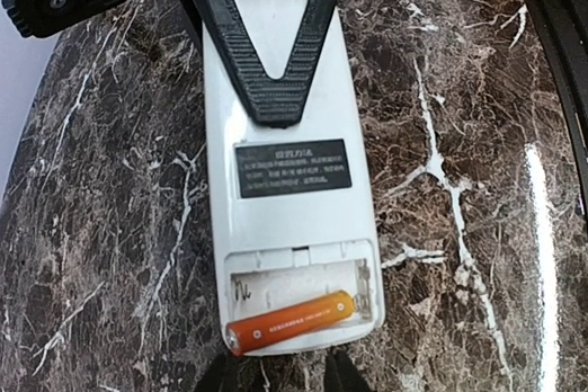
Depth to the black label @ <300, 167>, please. Approx. 123 millimeters
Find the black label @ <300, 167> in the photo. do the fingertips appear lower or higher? Lower
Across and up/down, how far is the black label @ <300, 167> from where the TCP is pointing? Right by 6 millimeters, up by 36 millimeters
